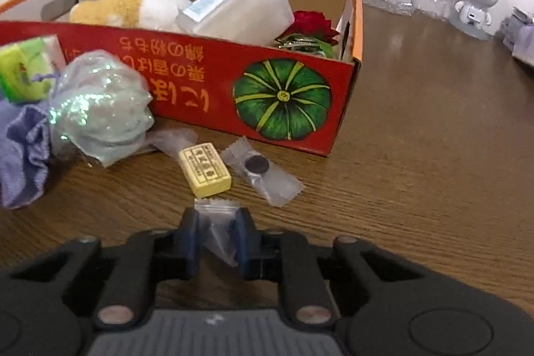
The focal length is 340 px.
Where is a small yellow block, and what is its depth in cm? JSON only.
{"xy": [206, 172], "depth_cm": 19.1}
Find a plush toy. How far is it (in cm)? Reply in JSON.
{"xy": [125, 5], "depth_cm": 31.3}
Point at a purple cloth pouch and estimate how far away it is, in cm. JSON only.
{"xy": [12, 144], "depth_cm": 17.8}
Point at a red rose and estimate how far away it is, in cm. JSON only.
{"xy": [311, 23], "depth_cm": 28.3}
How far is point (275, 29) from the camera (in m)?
0.27
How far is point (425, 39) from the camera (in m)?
0.41
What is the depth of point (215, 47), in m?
0.19
